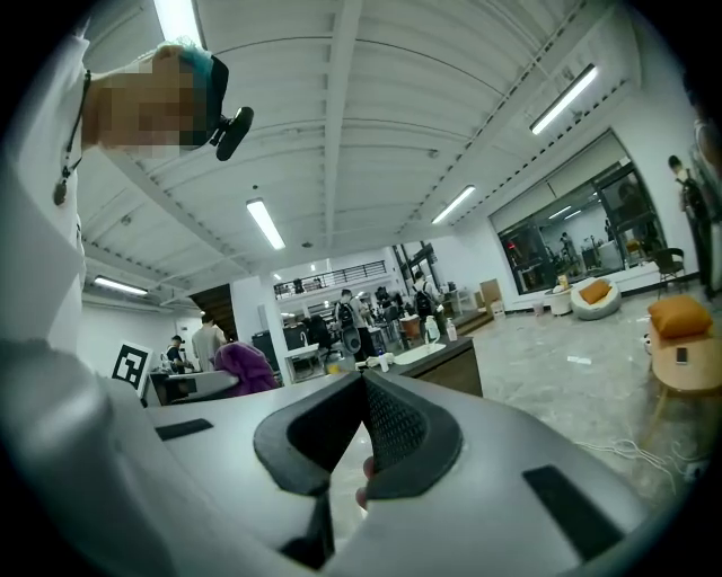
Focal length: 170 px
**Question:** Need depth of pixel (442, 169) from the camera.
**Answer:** Close to 219 cm.

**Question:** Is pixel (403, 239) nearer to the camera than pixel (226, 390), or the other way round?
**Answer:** Pixel (226, 390) is in front.

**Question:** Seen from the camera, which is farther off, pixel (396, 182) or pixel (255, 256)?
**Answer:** It's pixel (255, 256).

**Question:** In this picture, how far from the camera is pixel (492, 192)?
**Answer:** Maybe 311 cm.

